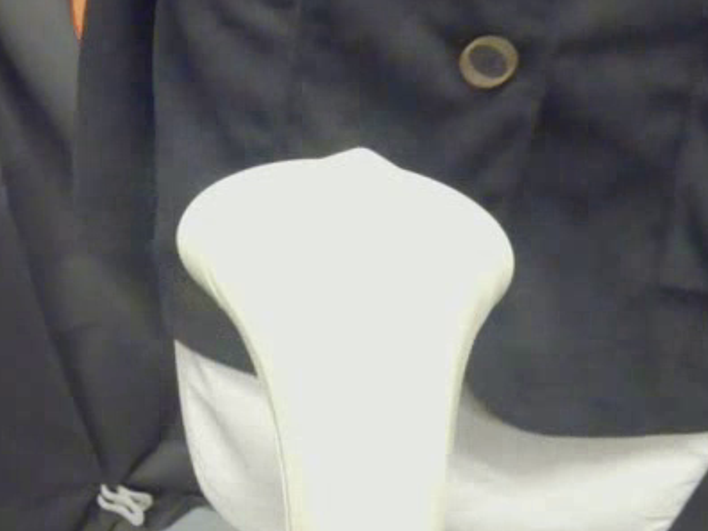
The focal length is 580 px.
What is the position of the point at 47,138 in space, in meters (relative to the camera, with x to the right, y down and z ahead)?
(-0.491, -0.249, 0.815)

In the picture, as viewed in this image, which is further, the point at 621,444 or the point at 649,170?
the point at 621,444

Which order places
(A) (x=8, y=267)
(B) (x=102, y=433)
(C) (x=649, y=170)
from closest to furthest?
(C) (x=649, y=170) < (A) (x=8, y=267) < (B) (x=102, y=433)

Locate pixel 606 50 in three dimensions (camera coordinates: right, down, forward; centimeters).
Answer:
(10.5, -10.8, 21.2)

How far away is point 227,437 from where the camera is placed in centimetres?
33.6

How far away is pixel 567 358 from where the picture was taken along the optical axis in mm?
263

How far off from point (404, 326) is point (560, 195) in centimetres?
14.2

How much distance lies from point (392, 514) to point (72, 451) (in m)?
1.241

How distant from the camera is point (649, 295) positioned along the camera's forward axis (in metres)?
0.246

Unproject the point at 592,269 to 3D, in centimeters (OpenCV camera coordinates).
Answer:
(10.9, 0.0, 25.0)

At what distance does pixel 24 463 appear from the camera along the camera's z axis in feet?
3.289

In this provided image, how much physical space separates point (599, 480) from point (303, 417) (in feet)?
0.792

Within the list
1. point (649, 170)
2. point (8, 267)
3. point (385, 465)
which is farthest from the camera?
point (8, 267)

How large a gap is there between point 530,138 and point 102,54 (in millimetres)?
232

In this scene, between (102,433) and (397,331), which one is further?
(102,433)

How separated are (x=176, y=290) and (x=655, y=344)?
0.823ft

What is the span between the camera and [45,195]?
0.867 meters

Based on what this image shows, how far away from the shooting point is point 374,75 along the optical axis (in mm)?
240

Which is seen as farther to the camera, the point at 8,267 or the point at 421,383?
the point at 8,267

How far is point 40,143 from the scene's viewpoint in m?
0.824

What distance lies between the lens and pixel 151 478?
1.208 metres

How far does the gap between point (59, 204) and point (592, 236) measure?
881 millimetres

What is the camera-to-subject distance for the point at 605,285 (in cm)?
25.0
